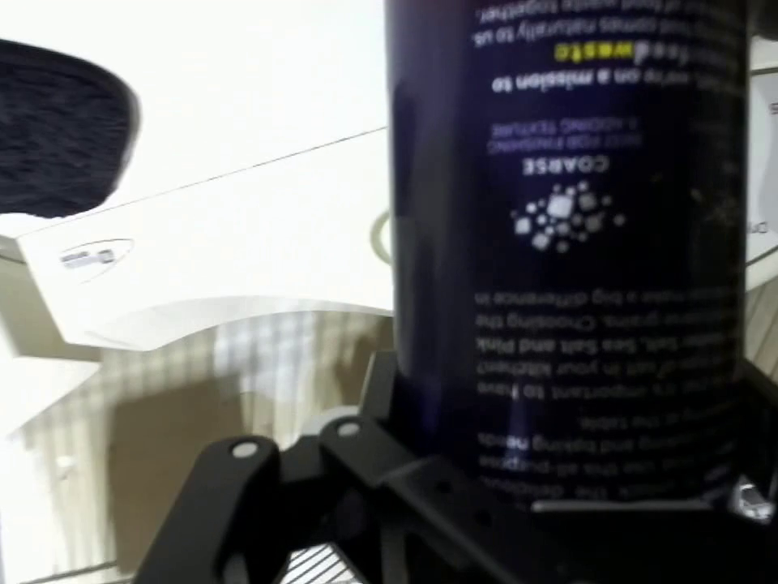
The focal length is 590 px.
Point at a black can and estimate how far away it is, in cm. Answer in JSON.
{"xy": [570, 242], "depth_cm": 10.4}
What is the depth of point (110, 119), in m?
0.32
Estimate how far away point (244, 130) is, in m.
0.37
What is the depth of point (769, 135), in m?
0.36
